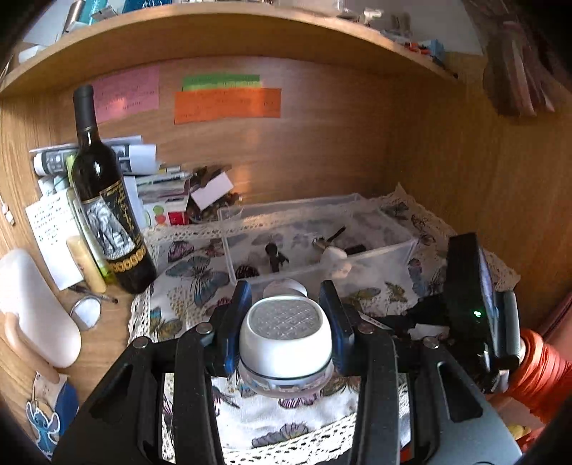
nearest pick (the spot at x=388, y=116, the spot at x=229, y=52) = the spot at x=229, y=52
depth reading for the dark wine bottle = 18.3cm
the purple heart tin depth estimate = purple heart tin not visible
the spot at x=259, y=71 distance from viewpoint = 33.1cm
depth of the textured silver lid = 7.9cm
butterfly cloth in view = true
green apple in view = false
